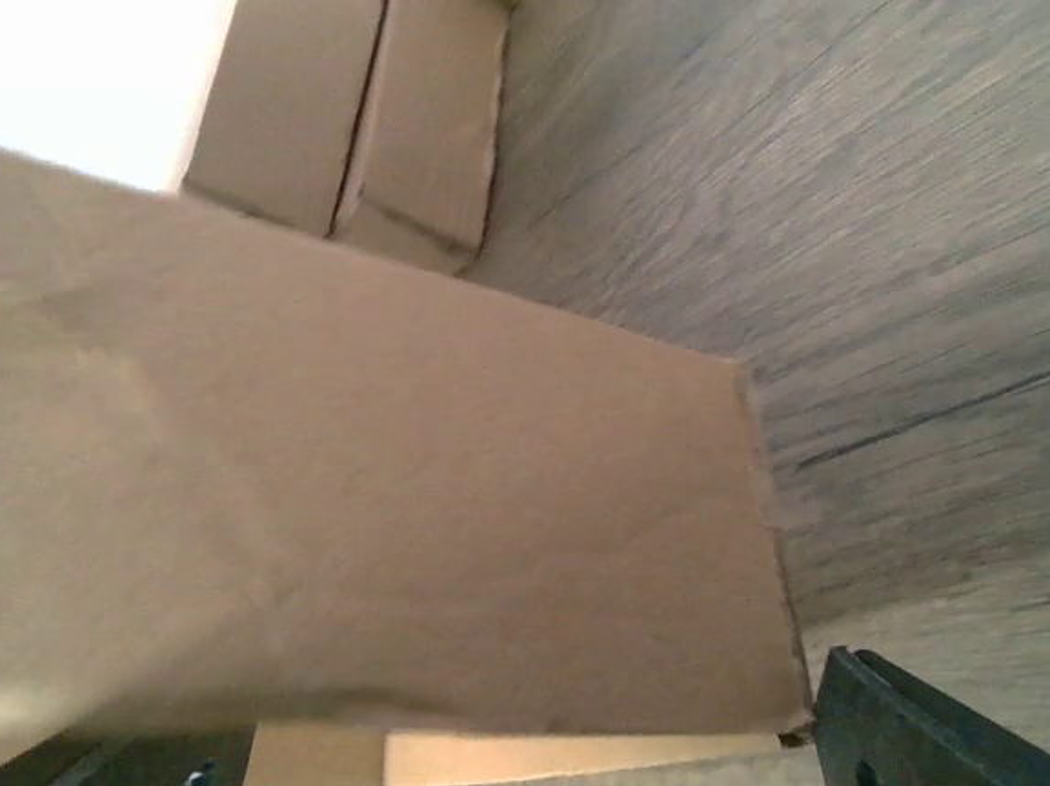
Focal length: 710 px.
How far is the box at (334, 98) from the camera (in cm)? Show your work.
Actual size ~ 12.5 cm
Endpoints: (219, 67), (493, 142)
Size in pixels = sqrt((493 - 219)**2 + (142 - 67)**2) = 284 px
Distance from the camera = focal length * actual size / size in pixels = 710 * 12.5 / 284 = 31.2 cm
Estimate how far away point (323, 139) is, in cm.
31.6
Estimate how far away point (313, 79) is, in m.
0.318
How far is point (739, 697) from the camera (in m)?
0.096
